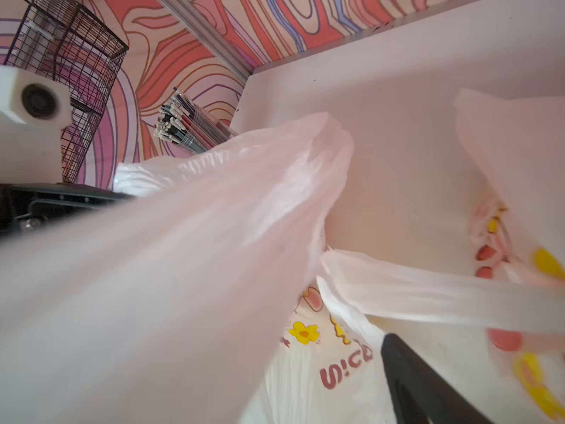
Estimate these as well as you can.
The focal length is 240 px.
Pixel <97, 181> lies at roughly 52.9 cm from the camera.
In this image, the depth of pixel <149, 146> is roughly 58.3 cm.
Pixel <252, 58> is at a depth of 64.8 cm.
The distance from the camera to pixel <450, 201> is 25.6 cm.
The distance between the camera and pixel <372, 83> comes out to 37.4 cm.
Along the camera's viewing axis, pixel <379, 83> is 36.5 cm out.
